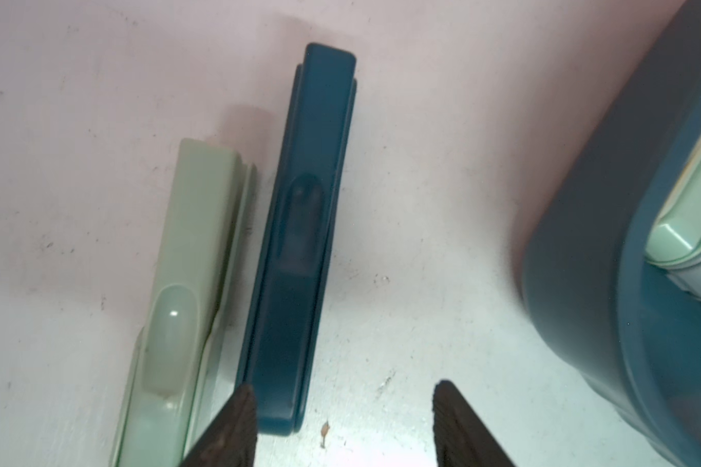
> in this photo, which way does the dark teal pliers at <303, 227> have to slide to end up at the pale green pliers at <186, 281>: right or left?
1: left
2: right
1
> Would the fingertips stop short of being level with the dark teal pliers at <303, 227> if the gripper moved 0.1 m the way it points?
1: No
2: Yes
1
